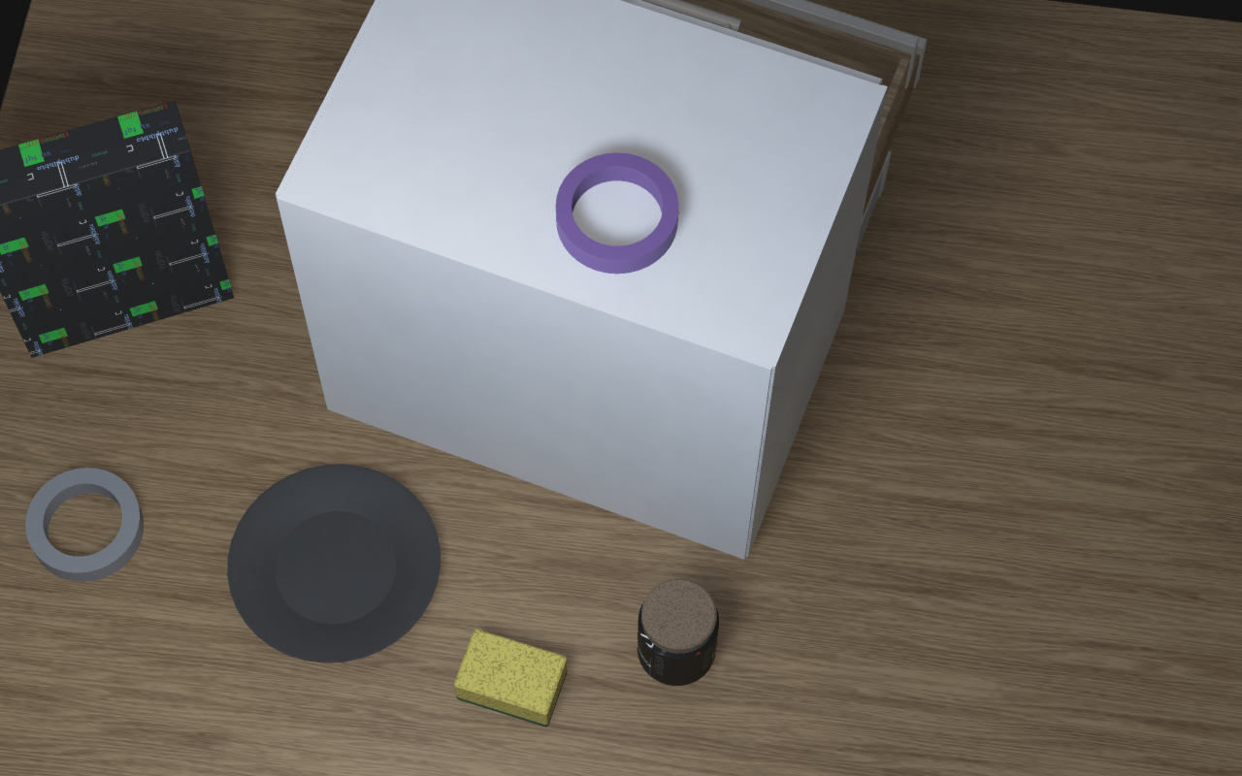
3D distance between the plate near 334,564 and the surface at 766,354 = 0.57 metres
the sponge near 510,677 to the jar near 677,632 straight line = 0.17 metres
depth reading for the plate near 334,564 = 2.38 metres
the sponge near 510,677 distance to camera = 2.29 metres
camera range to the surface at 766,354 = 2.01 metres
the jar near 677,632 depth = 2.24 metres
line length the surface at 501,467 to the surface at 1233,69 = 0.91 metres
